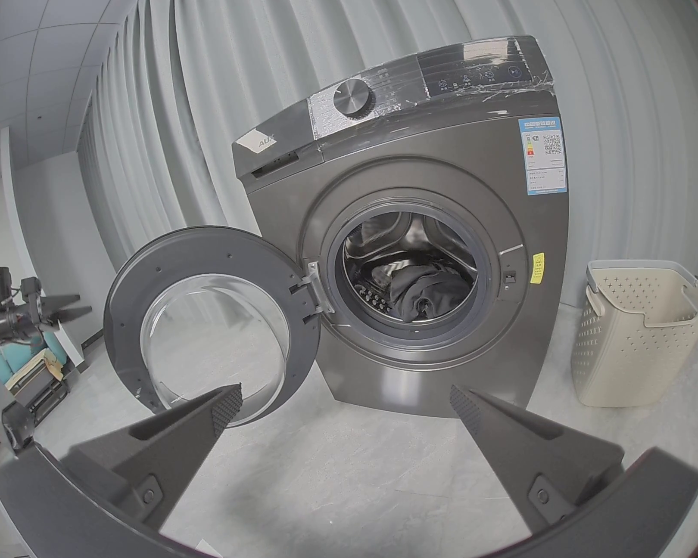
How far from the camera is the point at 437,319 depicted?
1.613 feet

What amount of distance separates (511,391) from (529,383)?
0.048 metres

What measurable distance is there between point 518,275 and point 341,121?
0.383 meters

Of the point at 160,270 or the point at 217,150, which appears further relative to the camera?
the point at 217,150

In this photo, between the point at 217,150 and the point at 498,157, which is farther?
the point at 217,150

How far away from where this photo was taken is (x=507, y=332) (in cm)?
37.6

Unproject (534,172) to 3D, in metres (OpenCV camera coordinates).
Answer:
(0.266, -0.149, 0.245)

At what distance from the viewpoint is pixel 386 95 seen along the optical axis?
26.5cm

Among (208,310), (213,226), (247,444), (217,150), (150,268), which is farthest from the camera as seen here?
(208,310)

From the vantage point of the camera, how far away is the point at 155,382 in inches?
12.07

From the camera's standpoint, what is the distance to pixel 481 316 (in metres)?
0.387

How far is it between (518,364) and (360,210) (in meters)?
0.457

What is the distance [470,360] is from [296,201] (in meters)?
0.489

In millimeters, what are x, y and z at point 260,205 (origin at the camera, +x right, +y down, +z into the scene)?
(-190, -159, 449)

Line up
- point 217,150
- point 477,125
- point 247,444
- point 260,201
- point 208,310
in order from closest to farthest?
point 477,125 < point 260,201 < point 247,444 < point 217,150 < point 208,310

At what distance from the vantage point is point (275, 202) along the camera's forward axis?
1.412 feet

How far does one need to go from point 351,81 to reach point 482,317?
46.0 cm

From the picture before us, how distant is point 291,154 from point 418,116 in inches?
8.85

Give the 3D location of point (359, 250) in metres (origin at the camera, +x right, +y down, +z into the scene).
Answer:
(0.035, -0.097, 0.757)

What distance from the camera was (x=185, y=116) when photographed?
0.860 meters

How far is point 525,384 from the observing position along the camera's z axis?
1.343ft

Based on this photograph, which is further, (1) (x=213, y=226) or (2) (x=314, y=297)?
(2) (x=314, y=297)

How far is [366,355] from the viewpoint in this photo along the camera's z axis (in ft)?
1.798
